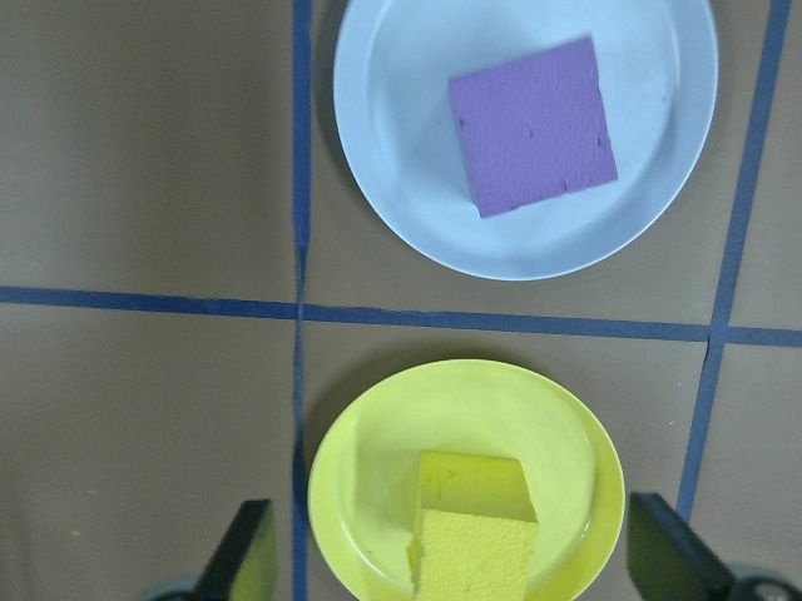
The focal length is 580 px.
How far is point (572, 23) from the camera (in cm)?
29.6
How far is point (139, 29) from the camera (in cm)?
30.0
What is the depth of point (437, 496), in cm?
31.5
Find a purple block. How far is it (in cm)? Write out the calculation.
Position in the image: (528, 113)
Endpoints: (463, 148), (603, 108)
Span in the image = √((603 - 463)² + (148 - 108)²) = 146 px
Actual span ≈ 6.5 cm
Depth = focal length · actual span / span in the image = 580 · 6.5 / 146 = 25.8 cm
